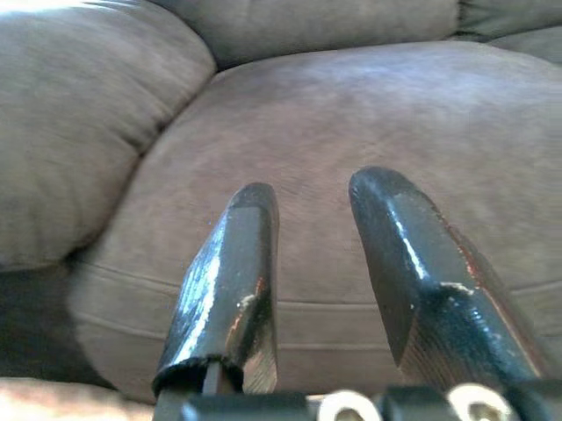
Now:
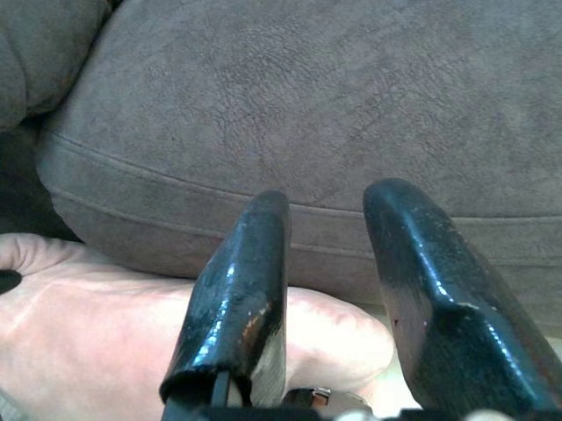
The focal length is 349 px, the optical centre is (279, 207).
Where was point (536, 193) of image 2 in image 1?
[516, 268]
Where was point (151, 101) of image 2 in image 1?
[181, 227]
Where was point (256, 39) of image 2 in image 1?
[267, 172]
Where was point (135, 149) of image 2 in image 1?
[168, 269]
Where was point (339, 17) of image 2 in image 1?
[329, 151]
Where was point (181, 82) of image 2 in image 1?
[207, 210]
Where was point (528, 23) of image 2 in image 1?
[467, 145]
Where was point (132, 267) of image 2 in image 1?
[146, 399]
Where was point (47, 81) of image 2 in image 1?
[93, 218]
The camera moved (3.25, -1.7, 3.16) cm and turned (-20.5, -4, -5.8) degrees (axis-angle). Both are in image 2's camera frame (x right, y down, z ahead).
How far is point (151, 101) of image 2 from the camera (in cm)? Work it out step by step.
Same point in image 1: (181, 227)
Lens distortion: small
Corrected for the turn = (181, 227) rotated by (20.5, 4, 5.8) degrees = (208, 90)
Shift in x = 208 - 151 = 57 px
Pixels from centre = 208 - 279 = -71 px
Depth = (focal length · move right - pixels from centre · move ahead) / shift = (349 · 3.25 - (-71) · 3.16) / 57 = (1134.25 - (-224.36)) / 57 = 1358.61 / 57 = 23.8 cm
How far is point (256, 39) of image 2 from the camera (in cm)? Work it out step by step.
Same point in image 1: (267, 172)
Lens distortion: small
Corrected for the turn = (267, 172) rotated by (20.5, 4, 5.8) degrees = (302, 35)
Shift in x = 302 - 256 = 46 px
Pixels from centre = 302 - 279 = 23 px
Depth = (focal length · move right - pixels from centre · move ahead) / shift = (349 · 3.25 - 23 · 3.16) / 46 = (1134.25 - 72.68) / 46 = 1061.57 / 46 = 23.1 cm
